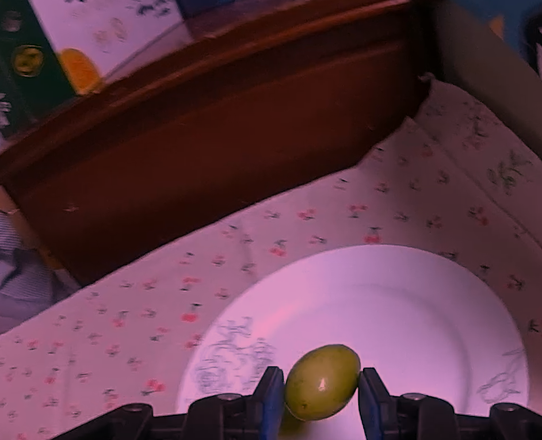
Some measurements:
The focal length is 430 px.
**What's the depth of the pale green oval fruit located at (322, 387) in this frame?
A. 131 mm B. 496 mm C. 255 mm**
A.

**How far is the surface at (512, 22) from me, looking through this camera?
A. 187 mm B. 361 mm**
A.

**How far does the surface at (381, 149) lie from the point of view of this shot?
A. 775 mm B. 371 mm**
B.

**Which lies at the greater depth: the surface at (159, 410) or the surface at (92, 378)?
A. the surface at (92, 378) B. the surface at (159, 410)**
A.

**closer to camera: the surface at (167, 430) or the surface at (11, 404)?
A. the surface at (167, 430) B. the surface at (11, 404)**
A.

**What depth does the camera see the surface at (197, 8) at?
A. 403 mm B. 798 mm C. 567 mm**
C.

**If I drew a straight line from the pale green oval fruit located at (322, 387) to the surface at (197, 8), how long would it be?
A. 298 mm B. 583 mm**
B.

